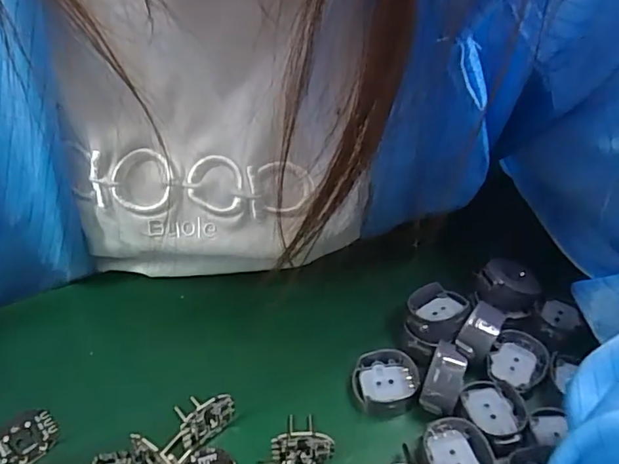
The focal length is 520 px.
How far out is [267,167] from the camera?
21.2 cm

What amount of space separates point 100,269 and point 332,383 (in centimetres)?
14.0

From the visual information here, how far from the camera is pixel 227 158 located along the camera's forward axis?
22.1 centimetres

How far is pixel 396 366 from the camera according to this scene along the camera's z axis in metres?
0.230

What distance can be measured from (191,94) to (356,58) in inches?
3.17

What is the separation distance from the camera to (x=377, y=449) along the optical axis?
0.211 m

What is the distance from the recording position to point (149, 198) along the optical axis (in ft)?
0.750

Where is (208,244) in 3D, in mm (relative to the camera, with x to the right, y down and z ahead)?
(-47, 6, 241)

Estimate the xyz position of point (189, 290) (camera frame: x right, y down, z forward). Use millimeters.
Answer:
(-63, 31, 270)

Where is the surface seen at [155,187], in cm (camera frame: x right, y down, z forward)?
(-6.8, -2.0, 22.8)

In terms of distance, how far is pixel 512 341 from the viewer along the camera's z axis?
24.1cm

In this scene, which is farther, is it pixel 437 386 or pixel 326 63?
pixel 437 386

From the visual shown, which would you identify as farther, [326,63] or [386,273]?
[386,273]

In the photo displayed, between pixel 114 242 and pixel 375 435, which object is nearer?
pixel 375 435

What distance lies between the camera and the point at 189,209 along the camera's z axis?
9.20 inches

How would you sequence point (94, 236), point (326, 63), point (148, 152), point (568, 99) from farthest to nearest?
point (94, 236) → point (148, 152) → point (568, 99) → point (326, 63)

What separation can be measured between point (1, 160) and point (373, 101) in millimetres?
152

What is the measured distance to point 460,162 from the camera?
0.215 metres

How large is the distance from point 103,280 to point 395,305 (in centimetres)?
15.5

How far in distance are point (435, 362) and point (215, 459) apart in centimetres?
9.6

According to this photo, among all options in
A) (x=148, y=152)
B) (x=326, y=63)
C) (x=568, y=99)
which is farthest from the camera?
(x=148, y=152)

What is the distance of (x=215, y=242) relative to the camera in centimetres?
24.0
